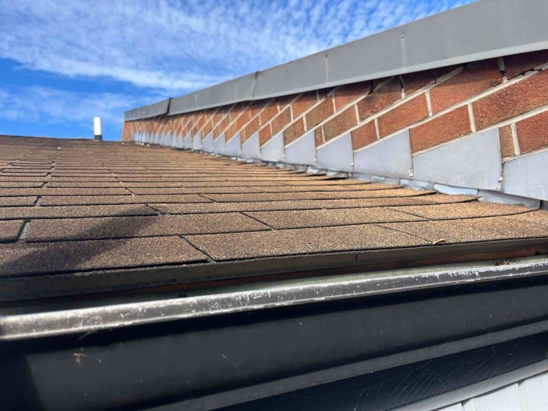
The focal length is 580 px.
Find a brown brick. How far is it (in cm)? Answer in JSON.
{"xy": [465, 84], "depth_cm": 107.3}
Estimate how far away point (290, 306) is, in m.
0.615
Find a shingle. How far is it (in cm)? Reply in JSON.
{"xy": [138, 226], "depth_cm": 75.6}
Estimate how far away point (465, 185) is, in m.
1.095
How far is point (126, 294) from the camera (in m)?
0.615
